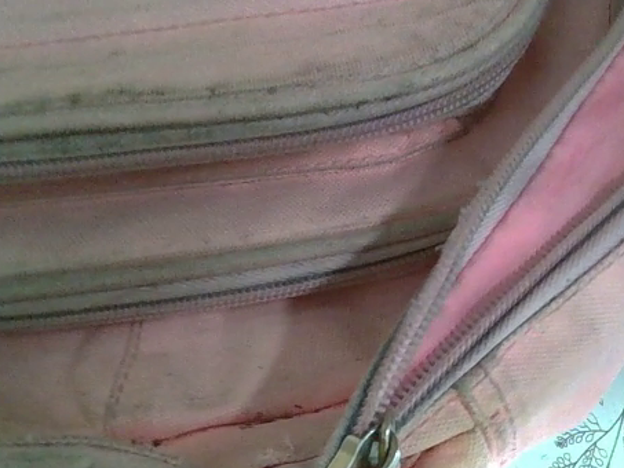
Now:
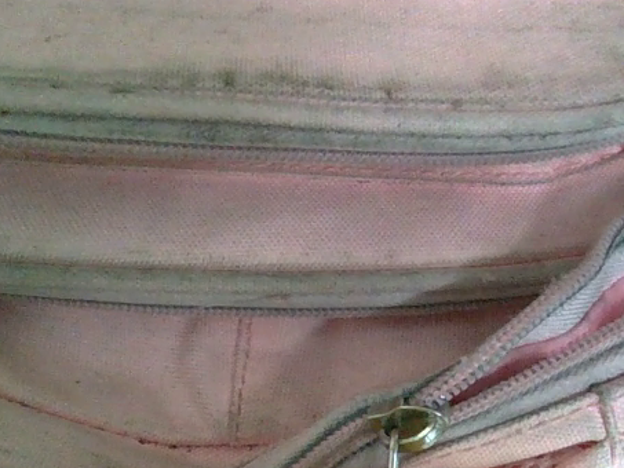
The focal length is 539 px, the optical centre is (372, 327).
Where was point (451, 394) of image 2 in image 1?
moved
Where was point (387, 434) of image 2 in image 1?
moved
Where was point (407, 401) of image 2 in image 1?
moved
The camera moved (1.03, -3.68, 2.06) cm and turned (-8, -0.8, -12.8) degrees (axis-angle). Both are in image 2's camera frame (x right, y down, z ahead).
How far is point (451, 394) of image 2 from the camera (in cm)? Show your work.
Match in image 1: it moved, so can't triangulate
Estimated depth ~ 10.9 cm
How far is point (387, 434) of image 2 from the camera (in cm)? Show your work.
Match in image 1: it moved, so can't triangulate
Estimated depth ~ 11.0 cm
